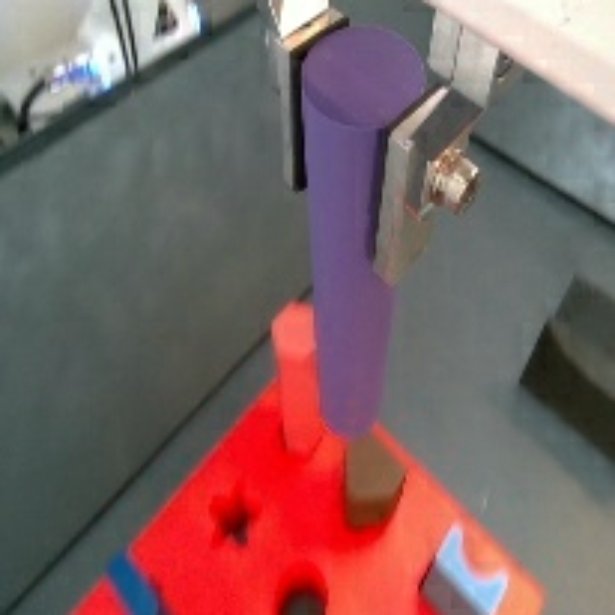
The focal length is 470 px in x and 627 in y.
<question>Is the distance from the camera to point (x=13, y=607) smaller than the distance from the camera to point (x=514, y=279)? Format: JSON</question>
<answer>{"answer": true}</answer>
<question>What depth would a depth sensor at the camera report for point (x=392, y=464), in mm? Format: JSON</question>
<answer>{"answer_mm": 306}</answer>
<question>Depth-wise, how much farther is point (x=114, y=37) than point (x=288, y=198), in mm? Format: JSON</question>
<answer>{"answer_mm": 90}</answer>
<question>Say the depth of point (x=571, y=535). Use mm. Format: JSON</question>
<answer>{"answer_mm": 378}</answer>
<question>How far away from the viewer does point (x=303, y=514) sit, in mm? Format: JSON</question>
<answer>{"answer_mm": 343}</answer>
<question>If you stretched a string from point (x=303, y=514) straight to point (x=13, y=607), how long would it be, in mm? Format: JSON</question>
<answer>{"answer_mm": 231}</answer>
